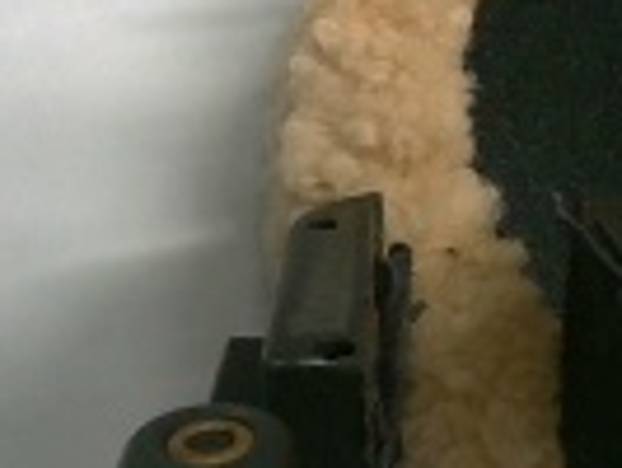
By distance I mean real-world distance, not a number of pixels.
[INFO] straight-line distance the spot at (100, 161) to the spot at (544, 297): 0.063 m
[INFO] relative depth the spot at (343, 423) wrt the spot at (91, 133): -0.063 m
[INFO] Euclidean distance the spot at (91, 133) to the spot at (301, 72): 0.043 m
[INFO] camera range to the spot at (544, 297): 0.094 m
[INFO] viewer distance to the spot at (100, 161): 0.132 m
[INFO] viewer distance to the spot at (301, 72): 0.100 m
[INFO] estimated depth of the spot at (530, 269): 0.095 m
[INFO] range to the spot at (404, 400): 0.086 m
